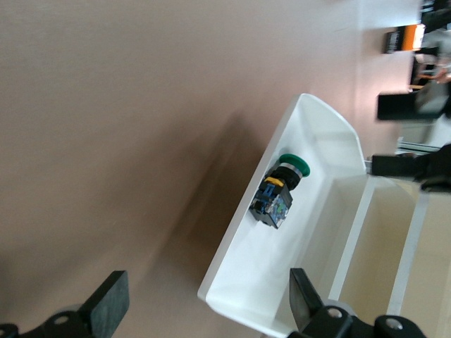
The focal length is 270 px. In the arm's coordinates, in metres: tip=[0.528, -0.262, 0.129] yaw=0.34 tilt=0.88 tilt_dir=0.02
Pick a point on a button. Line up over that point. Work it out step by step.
Button: pixel (280, 191)
Going straight down, the gripper lands at: (104, 211)
Offset right in the image: about 0.143 m
Offset up in the image: about -0.003 m
Image right, in the arm's axes = (cos(yaw), sin(yaw)) = (cos(0.34), sin(0.34)) = (0.943, 0.333)
Image up, in the arm's axes = (-sin(yaw), cos(yaw)) = (-0.333, 0.943)
Move = offset right * image right + offset up * image up = 0.143 * (0.943, 0.333) + (-0.003) * (-0.333, 0.943) = (0.136, 0.045) m
Goal = tip + move = (0.528, -0.262) + (0.136, 0.045) = (0.664, -0.217) m
Length of the move = sqrt(0.136^2 + 0.045^2) = 0.143 m
Lined up before moving (within 0.02 m)? 0.143 >= 0.02, so no
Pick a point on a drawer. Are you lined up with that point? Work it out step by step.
Drawer: pixel (239, 296)
Going straight down, the gripper lands at: (104, 211)
Offset right in the image: about 0.115 m
Offset up in the image: about -0.142 m
Image right, in the arm's axes = (cos(yaw), sin(yaw)) = (cos(0.34), sin(0.34)) = (0.943, 0.333)
Image up, in the arm's axes = (-sin(yaw), cos(yaw)) = (-0.333, 0.943)
Move = offset right * image right + offset up * image up = 0.115 * (0.943, 0.333) + (-0.142) * (-0.333, 0.943) = (0.156, -0.096) m
Goal = tip + move = (0.528, -0.262) + (0.156, -0.096) = (0.684, -0.358) m
Length of the move = sqrt(0.156^2 + (-0.096)^2) = 0.183 m
Lined up (within 0.02 m)? 0.183 >= 0.02, so no
